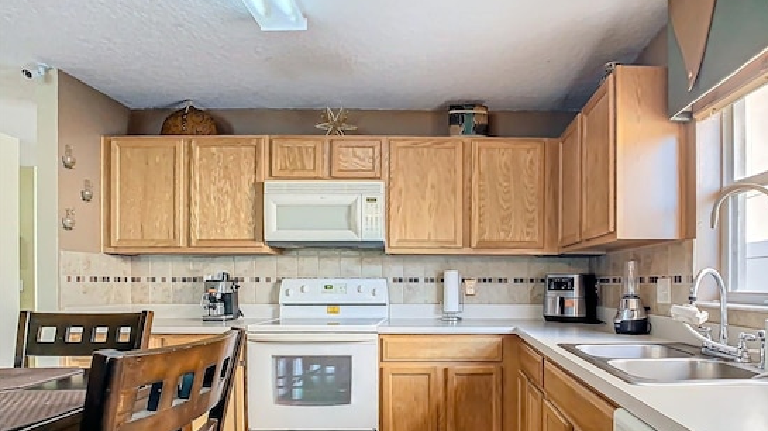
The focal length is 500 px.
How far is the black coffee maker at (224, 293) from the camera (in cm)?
315.0
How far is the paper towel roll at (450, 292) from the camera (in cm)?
320.5
